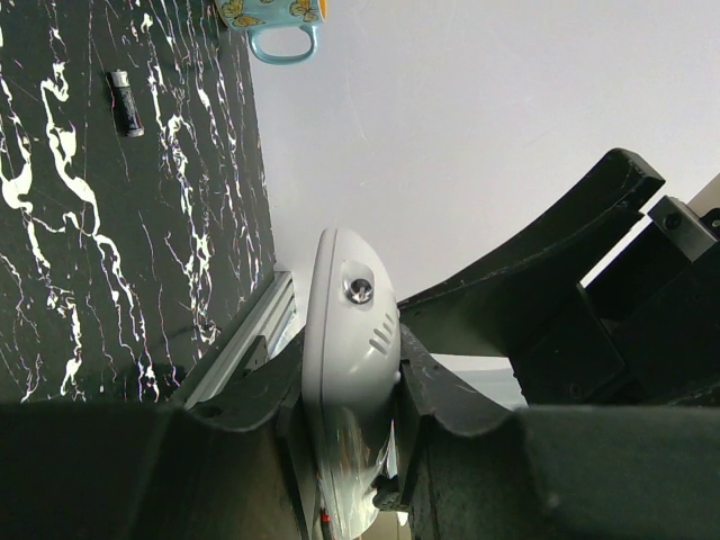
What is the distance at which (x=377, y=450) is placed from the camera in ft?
0.329

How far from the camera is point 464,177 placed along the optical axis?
0.692 m

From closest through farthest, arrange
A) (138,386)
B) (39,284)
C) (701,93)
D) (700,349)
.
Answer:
(700,349) < (39,284) < (138,386) < (701,93)

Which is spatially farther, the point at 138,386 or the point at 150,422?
the point at 138,386

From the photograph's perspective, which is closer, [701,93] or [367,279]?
[367,279]

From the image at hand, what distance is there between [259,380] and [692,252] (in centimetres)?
14.2

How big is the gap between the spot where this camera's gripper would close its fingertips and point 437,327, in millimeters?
44

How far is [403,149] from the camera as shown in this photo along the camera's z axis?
68.3cm

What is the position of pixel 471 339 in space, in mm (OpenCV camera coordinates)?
(47, 28, 189)

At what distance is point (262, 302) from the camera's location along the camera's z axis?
0.628 meters

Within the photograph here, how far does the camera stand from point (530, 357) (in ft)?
0.634

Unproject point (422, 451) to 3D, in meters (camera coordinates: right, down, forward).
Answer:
(0.010, 0.029, 0.071)

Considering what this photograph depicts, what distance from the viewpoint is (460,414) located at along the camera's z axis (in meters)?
0.072

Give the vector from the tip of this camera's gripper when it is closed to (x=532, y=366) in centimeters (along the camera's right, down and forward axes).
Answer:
(7.7, 2.1, 4.2)

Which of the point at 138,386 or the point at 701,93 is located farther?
the point at 701,93

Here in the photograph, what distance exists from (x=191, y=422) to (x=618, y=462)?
0.035m

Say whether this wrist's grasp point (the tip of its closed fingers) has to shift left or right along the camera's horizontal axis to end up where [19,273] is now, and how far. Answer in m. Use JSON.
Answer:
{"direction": "left", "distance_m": 0.167}

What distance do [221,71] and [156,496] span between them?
537 millimetres

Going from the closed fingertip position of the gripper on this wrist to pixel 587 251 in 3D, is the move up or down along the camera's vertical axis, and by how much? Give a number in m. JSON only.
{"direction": "up", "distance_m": 0.028}

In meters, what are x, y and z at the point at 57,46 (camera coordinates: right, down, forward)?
(-0.172, -0.129, 0.246)

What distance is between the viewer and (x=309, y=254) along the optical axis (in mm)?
753

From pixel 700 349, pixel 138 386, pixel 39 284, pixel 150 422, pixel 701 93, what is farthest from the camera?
pixel 701 93

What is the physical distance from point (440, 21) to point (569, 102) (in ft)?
0.737

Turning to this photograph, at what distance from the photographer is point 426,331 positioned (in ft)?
0.588

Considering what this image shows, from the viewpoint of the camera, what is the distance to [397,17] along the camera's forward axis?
2.044ft

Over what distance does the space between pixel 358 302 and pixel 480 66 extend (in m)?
0.654

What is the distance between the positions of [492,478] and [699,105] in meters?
0.805
